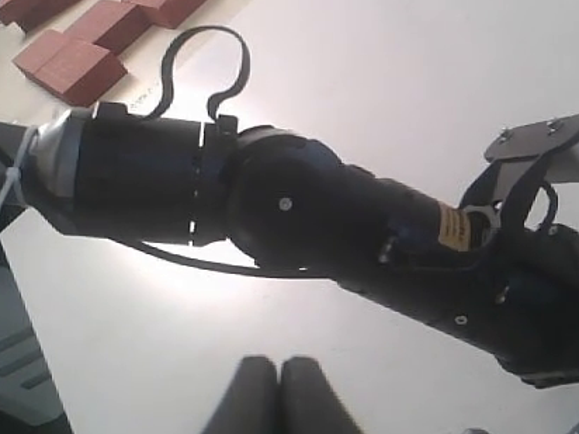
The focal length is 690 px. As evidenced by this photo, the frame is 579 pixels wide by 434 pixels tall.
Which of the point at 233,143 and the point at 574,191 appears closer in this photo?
the point at 233,143

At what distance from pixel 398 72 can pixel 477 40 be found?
0.287ft

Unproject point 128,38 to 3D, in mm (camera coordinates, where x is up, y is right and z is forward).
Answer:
(366, -331, 1424)

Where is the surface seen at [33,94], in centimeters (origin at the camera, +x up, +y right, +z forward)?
(27.8, -58.4, 157.2)

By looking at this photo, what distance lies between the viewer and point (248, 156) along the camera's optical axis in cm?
29.7

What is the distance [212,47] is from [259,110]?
0.911 feet

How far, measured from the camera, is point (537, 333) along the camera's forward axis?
0.324 m

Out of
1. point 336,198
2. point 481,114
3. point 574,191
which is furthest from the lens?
point 481,114

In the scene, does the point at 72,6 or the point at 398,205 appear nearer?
the point at 398,205

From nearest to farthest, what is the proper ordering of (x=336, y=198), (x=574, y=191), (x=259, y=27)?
(x=336, y=198) < (x=574, y=191) < (x=259, y=27)

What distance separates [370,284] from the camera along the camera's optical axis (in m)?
0.314

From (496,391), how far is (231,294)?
291 millimetres

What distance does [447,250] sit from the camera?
0.306m

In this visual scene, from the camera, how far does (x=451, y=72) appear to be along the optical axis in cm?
71.7

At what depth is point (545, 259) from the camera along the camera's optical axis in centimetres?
31.6

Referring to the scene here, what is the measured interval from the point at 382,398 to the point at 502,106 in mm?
297

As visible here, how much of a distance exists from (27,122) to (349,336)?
44.30 inches

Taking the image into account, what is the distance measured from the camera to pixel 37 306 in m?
0.880

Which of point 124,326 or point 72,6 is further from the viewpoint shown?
point 72,6

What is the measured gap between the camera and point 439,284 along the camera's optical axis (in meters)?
0.311

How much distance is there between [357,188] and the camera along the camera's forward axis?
0.988ft

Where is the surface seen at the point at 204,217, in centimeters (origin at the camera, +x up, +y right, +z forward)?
(0.0, -3.8, 30.7)

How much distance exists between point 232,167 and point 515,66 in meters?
0.453
